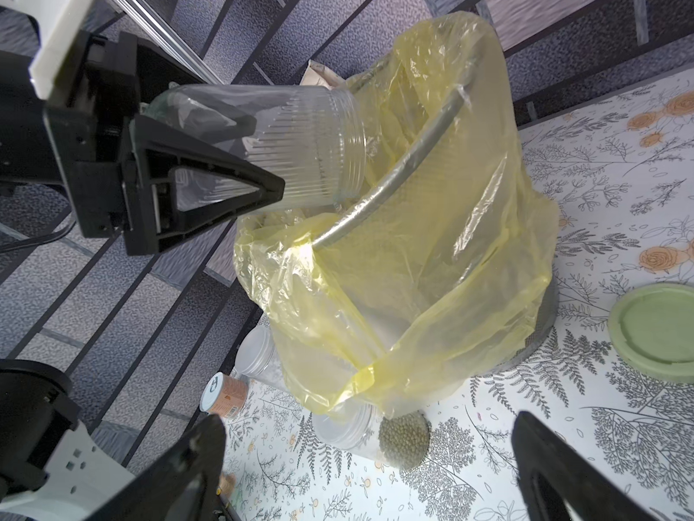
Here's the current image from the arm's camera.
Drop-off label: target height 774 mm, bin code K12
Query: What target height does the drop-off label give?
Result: The label gives a target height of 774 mm.
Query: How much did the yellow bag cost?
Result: Can't tell from the photo.
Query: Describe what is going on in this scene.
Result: A black robot gripper is holding a clear, ribbed jar at the opening of a bin lined with a translucent yellow bag. The bin is on a white surface with a floral and leaf pattern, with some containers and a round green object nearby. Grey, brick-like patterned surfaces fill much of the background.
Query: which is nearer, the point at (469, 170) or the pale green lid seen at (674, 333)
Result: The point at (469, 170)
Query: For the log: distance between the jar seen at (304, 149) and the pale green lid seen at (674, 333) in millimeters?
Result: 331 mm
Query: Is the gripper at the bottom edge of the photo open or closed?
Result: It is open, with a wide gap between its two dark fingers.
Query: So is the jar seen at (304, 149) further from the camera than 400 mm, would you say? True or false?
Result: False
